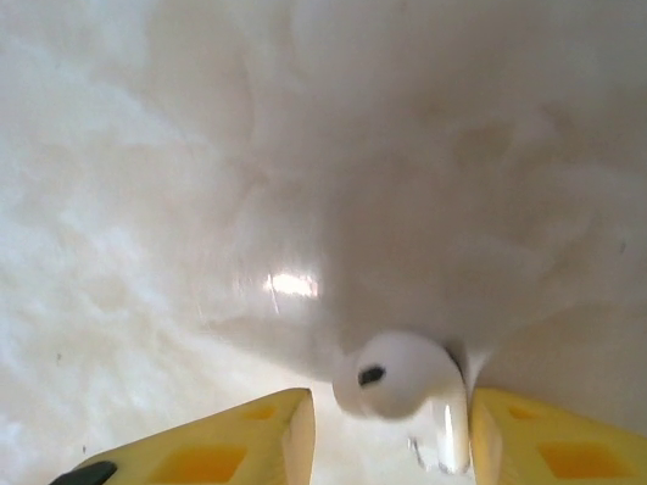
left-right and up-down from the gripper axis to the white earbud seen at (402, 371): 1mm to the right, 15mm up
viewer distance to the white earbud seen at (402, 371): 83mm
